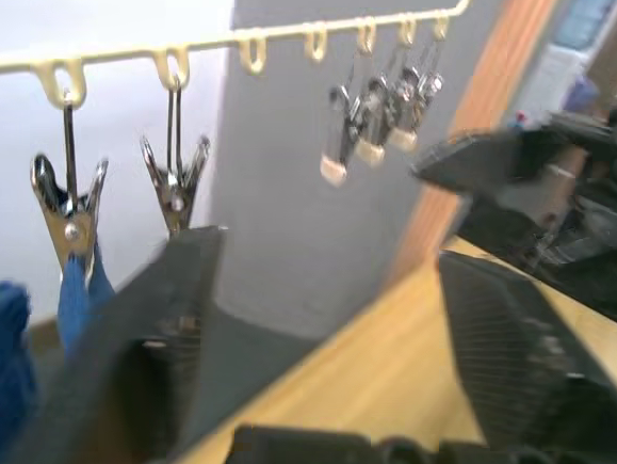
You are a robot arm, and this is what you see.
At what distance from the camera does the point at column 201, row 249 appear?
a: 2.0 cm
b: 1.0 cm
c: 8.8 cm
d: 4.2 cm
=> c
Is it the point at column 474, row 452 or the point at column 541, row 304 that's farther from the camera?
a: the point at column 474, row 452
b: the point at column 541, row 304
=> b
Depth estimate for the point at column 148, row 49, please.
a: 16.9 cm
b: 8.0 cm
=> a
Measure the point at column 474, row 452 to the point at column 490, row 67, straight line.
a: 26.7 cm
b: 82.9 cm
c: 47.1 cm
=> c
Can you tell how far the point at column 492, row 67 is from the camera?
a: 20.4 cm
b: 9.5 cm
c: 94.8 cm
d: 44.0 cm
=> d
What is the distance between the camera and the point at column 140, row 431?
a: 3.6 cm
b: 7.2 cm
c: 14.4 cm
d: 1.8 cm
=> b
